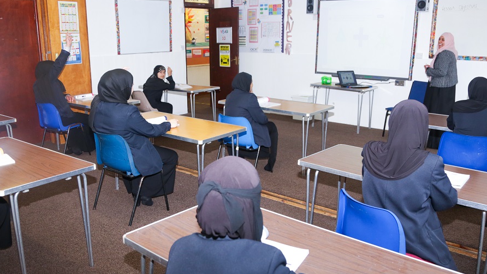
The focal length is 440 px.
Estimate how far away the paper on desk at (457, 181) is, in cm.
253.9
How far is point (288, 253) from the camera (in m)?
1.693
